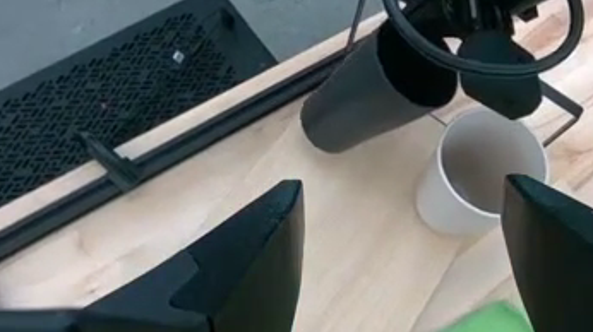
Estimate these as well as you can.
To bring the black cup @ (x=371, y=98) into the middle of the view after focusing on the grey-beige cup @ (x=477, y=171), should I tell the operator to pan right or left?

left

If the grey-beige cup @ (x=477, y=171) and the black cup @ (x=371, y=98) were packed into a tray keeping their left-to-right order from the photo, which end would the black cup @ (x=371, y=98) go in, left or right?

left

